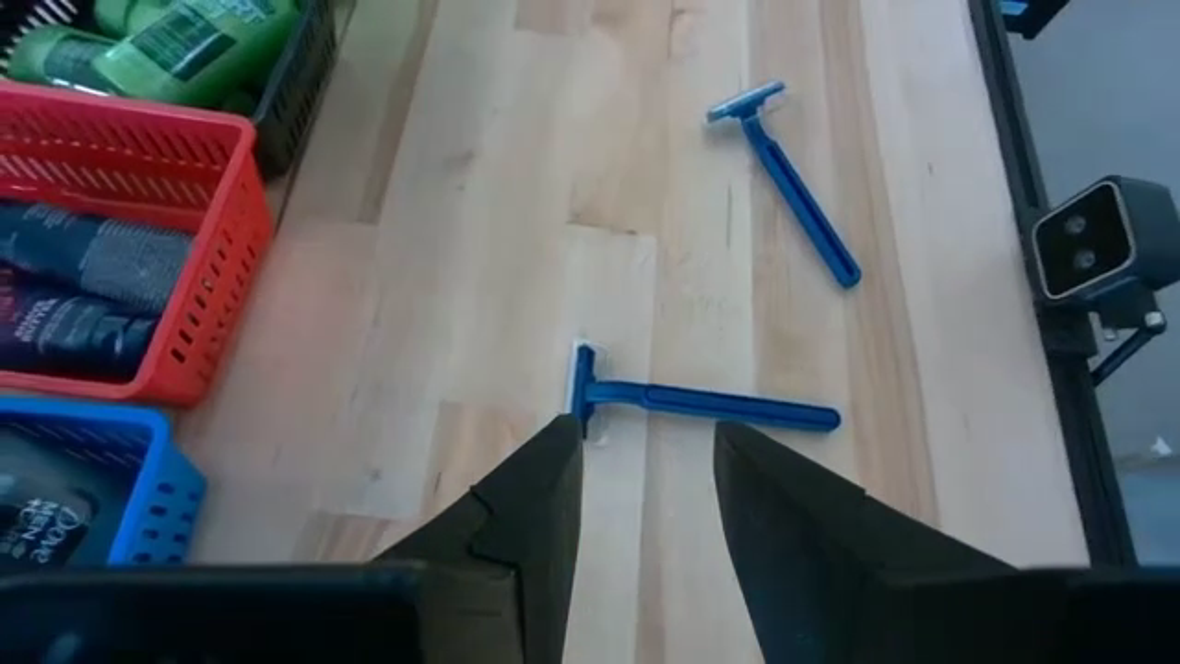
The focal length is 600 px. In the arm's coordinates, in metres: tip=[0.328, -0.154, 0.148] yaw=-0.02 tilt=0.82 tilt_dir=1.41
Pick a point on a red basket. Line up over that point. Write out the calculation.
Red basket: pixel (144, 163)
Going straight down, the gripper lands at: (569, 540)
Gap right in the picture: about -0.183 m
Gap up in the picture: about 0.140 m
Picture right, in the arm's axes = (cos(yaw), sin(yaw)) = (cos(-0.02), sin(-0.02)) = (1.000, -0.020)
Picture up, in the arm's axes = (-sin(yaw), cos(yaw)) = (0.020, 1.000)
Move = gap right * picture right + gap up * picture up = -0.183 * (1.000, -0.020) + 0.140 * (0.020, 1.000) = (-0.180, 0.144) m
Target = tip + move = (0.328, -0.154) + (-0.180, 0.144) = (0.148, -0.010) m
Length of the move = sqrt((-0.180)^2 + 0.144^2) = 0.231 m
Lined up before moving (within 0.02 m)? 0.231 >= 0.02, so no
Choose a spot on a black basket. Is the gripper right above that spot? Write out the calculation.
Black basket: pixel (284, 113)
Going straight down, the gripper lands at: (569, 540)
Gap right in the picture: about -0.130 m
Gap up in the picture: about 0.166 m
Picture right, in the arm's axes = (cos(yaw), sin(yaw)) = (cos(-0.02), sin(-0.02)) = (1.000, -0.020)
Picture up, in the arm's axes = (-sin(yaw), cos(yaw)) = (0.020, 1.000)
Move = gap right * picture right + gap up * picture up = -0.130 * (1.000, -0.020) + 0.166 * (0.020, 1.000) = (-0.127, 0.169) m
Target = tip + move = (0.328, -0.154) + (-0.127, 0.169) = (0.201, 0.015) m
Length of the move = sqrt((-0.127)^2 + 0.169^2) = 0.211 m
Lined up (within 0.02 m)? 0.211 >= 0.02, so no
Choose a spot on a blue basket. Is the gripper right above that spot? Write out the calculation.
Blue basket: pixel (117, 436)
Going straight down, the gripper lands at: (569, 540)
Gap right in the picture: about -0.151 m
Gap up in the picture: about 0.024 m
Picture right, in the arm's axes = (cos(yaw), sin(yaw)) = (cos(-0.02), sin(-0.02)) = (1.000, -0.020)
Picture up, in the arm's axes = (-sin(yaw), cos(yaw)) = (0.020, 1.000)
Move = gap right * picture right + gap up * picture up = -0.151 * (1.000, -0.020) + 0.024 * (0.020, 1.000) = (-0.151, 0.027) m
Target = tip + move = (0.328, -0.154) + (-0.151, 0.027) = (0.177, -0.127) m
Length of the move = sqrt((-0.151)^2 + 0.027^2) = 0.153 m
Lined up (within 0.02 m)? 0.153 >= 0.02, so no
